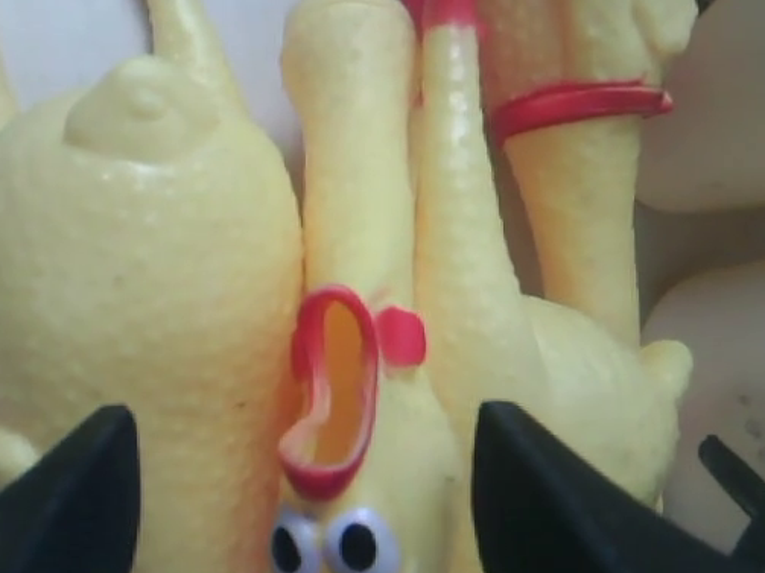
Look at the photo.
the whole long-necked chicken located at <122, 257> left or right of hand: left
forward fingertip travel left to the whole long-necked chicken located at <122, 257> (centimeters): 2
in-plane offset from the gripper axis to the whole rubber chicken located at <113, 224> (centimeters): 3 left, 3 up
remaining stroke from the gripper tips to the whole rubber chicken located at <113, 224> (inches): 1
